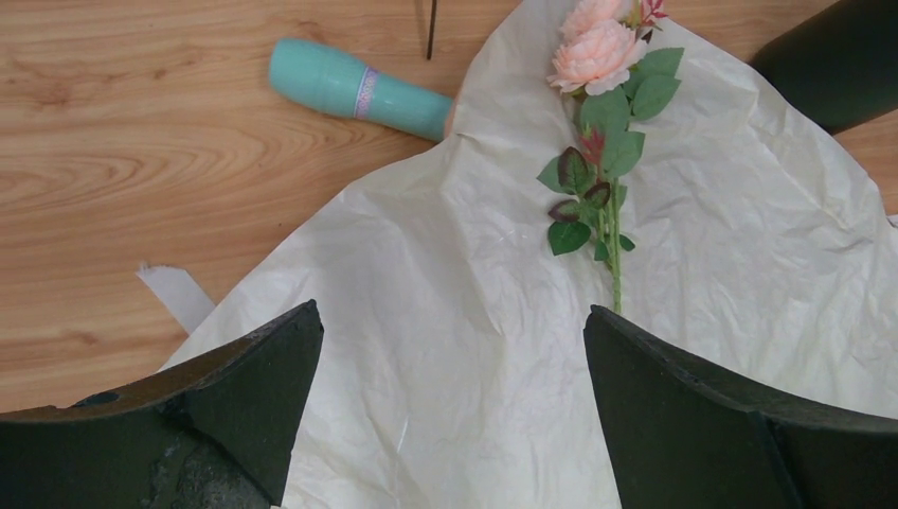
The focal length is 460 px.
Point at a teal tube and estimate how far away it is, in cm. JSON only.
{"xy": [319, 76], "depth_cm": 30.5}
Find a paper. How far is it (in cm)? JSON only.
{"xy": [450, 418], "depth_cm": 32.7}
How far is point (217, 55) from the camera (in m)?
0.332
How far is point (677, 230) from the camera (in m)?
0.380
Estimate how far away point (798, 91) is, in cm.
36.5
